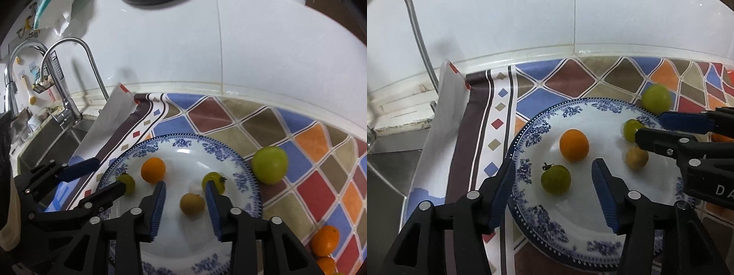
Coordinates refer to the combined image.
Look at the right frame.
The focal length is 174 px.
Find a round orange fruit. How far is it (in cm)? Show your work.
Position in the image: (574, 145)
Edge pixels: (574, 129), (574, 161)
Size in the image = 161 - 129 = 32 px
Actual size ≈ 3.4 cm
Depth = focal length * actual size / size in the image = 174 * 3.4 / 32 = 18.5 cm
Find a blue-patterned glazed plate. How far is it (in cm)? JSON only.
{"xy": [527, 152], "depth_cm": 18.7}
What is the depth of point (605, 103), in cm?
24.2
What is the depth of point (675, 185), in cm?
14.5
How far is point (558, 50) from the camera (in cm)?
29.6
